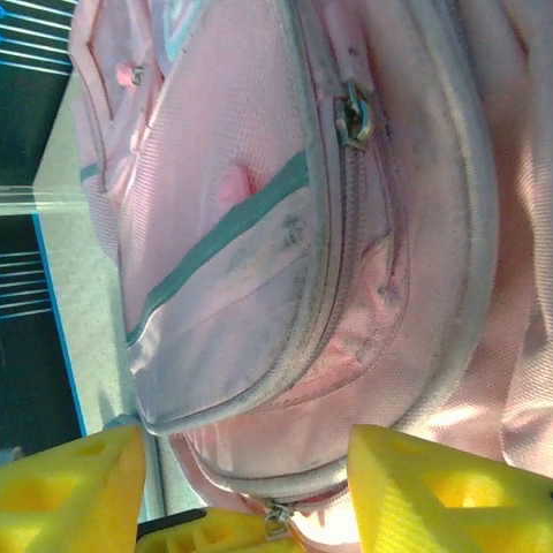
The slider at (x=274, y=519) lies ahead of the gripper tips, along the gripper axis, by 0.041 metres.
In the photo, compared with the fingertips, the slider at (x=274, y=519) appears lower.
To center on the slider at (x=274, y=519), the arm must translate right.
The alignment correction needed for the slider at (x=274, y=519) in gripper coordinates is 0.011 metres right and 0.078 metres down.
